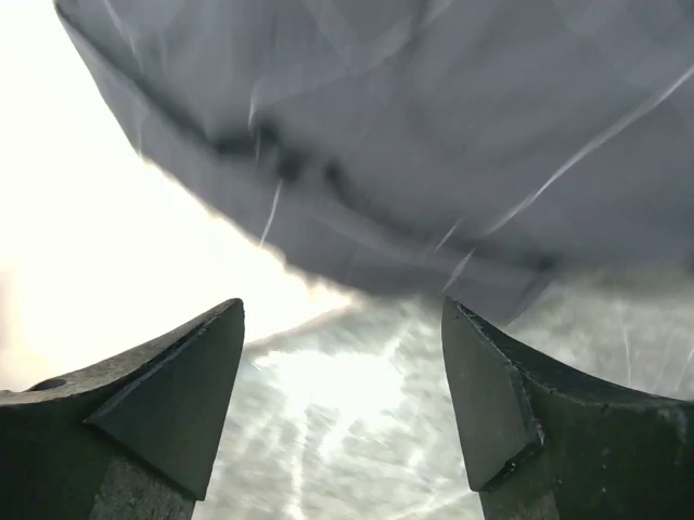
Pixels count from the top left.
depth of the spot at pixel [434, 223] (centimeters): 27.6
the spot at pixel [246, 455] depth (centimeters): 31.6
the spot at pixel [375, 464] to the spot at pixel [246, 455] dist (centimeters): 10.0
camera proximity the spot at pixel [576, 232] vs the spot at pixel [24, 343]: spot at pixel [576, 232]
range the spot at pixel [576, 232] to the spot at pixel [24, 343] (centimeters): 47.5
